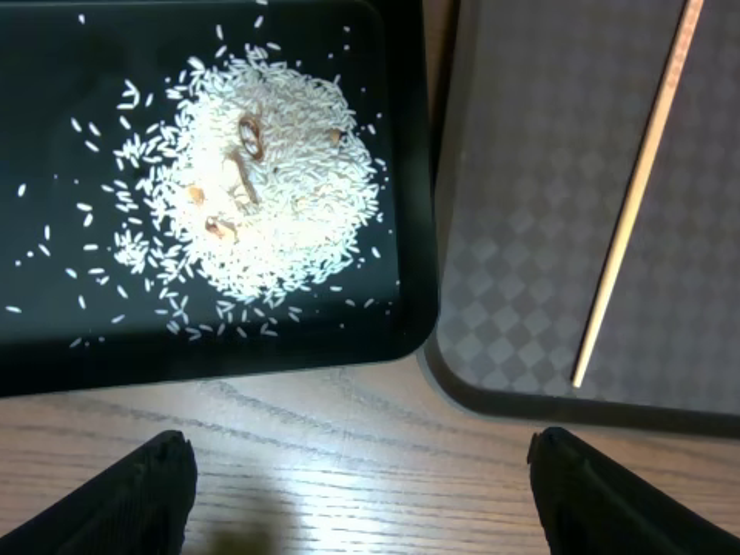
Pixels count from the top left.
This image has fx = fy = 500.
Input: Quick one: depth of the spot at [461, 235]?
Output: The spot at [461, 235] is at a depth of 0.268 m.
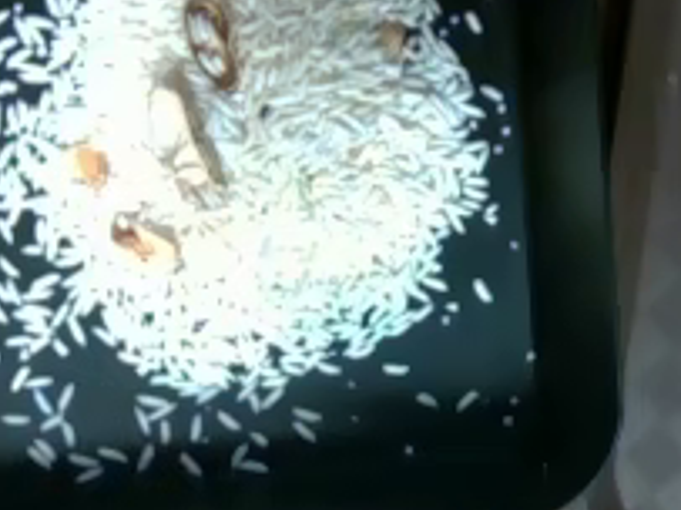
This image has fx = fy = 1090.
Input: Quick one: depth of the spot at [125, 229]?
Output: The spot at [125, 229] is at a depth of 0.258 m.
